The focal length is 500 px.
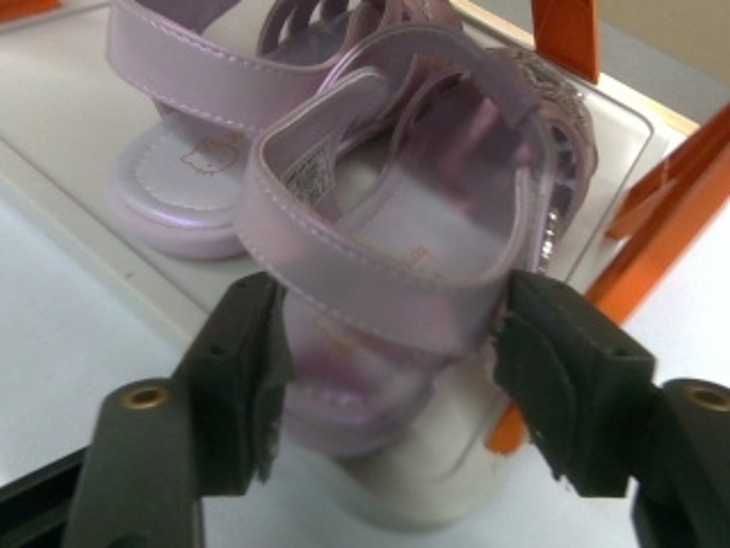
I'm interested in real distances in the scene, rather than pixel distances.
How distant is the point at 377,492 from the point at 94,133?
5.83 inches

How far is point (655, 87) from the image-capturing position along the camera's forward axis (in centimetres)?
152.5

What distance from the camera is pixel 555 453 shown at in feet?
0.268

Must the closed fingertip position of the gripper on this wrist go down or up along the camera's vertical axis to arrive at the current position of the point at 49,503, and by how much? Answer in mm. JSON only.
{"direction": "down", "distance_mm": 19}

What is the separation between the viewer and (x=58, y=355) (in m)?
0.128

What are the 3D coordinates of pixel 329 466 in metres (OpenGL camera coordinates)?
(-0.009, -0.048, -0.122)

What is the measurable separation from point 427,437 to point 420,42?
110 mm

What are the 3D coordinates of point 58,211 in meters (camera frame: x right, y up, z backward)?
(-0.092, 0.019, -0.144)

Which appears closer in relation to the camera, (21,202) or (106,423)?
(106,423)

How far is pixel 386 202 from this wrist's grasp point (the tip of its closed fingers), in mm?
60

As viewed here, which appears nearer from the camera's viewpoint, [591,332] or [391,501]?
[591,332]

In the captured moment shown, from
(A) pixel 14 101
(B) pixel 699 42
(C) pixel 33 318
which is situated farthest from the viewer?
(B) pixel 699 42

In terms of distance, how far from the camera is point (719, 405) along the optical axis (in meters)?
0.067

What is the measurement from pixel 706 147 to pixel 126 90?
19.0cm

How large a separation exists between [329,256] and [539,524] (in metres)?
0.104

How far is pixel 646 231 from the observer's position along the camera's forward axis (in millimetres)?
126

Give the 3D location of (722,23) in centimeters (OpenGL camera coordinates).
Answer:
(97.4, 68.3, -138.2)

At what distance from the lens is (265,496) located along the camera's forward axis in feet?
0.397

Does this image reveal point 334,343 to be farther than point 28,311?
No

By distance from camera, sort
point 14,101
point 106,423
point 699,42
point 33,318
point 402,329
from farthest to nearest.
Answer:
1. point 699,42
2. point 14,101
3. point 33,318
4. point 402,329
5. point 106,423

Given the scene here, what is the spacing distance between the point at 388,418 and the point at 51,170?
0.429ft

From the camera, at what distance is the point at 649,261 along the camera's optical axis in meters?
0.116

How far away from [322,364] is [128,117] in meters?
0.131

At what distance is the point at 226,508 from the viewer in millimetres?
117

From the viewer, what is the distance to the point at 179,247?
0.468 feet

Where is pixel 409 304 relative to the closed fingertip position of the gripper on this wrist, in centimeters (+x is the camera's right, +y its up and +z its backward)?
(0.4, 0.2, 1.2)

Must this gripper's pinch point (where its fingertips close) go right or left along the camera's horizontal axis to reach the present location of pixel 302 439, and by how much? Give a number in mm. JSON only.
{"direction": "left", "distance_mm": 20}
